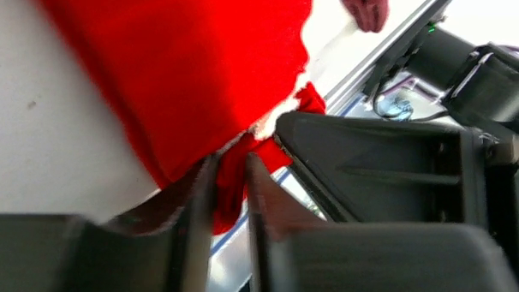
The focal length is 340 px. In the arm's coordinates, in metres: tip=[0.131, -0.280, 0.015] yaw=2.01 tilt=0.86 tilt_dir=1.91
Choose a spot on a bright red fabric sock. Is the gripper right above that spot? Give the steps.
Bright red fabric sock: at (181, 8)
Spot straight below the gripper: (230, 157)
Offset right in the picture ≈ -0.009 m
Offset up in the picture ≈ 0.082 m
Picture right, in the arm's axes = (cos(yaw), sin(yaw)) = (cos(2.01), sin(2.01)) = (-0.425, 0.905)
Picture up, in the arm's axes = (-sin(yaw), cos(yaw)) = (-0.905, -0.425)
Move = offset right * picture right + offset up * picture up = -0.009 * (-0.425, 0.905) + 0.082 * (-0.905, -0.425) = (-0.070, -0.043) m
Target = tip + move = (0.131, -0.280) + (-0.070, -0.043) = (0.061, -0.323) m
Distance to move = sqrt((-0.070)^2 + (-0.043)^2) = 0.082 m
Lined up (within 0.02 m)? 0.082 >= 0.02, so no
